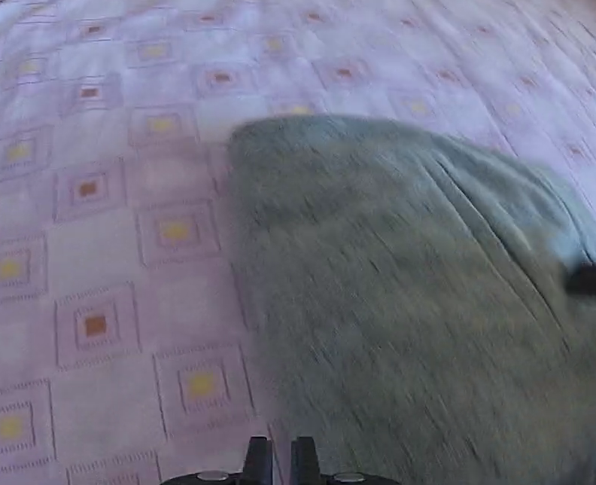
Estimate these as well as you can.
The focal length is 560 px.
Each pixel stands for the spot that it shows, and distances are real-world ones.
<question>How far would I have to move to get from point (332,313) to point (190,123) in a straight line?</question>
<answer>14.9cm.</answer>
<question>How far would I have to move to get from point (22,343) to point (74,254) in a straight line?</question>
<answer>4.8cm.</answer>
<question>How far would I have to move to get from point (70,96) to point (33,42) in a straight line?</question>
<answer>7.6cm.</answer>
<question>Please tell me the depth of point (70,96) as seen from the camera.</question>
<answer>30.9cm.</answer>
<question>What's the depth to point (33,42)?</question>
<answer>34.1cm.</answer>
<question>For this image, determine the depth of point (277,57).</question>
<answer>36.9cm.</answer>
